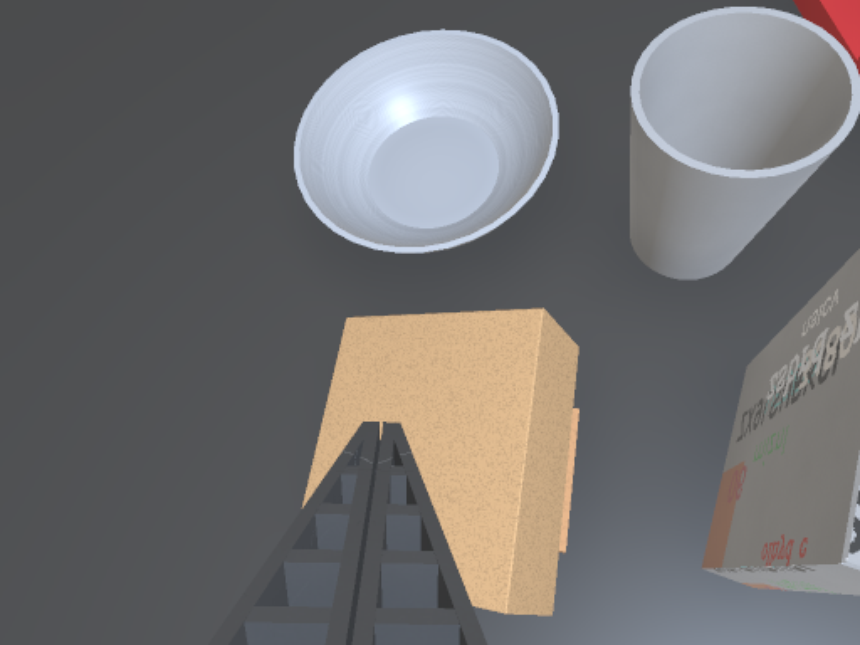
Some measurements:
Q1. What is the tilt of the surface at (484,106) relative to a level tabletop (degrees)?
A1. Approximately 39°.

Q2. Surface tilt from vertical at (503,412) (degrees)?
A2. Approximately 70°.

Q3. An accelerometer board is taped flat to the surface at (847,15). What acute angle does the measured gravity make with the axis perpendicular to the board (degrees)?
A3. Approximately 0°.

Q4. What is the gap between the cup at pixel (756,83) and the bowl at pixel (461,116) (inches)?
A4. Approximately 1.5 inches.

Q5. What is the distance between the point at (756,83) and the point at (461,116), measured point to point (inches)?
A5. Approximately 6.1 inches.

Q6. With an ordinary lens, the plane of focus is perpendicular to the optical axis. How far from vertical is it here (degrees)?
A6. Approximately 66°.

